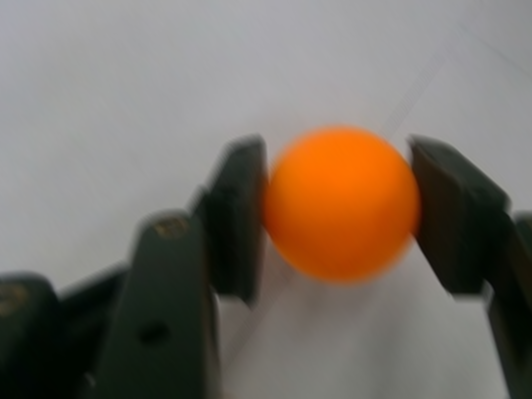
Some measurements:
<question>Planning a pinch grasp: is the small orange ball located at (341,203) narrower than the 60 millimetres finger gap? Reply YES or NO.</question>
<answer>YES</answer>
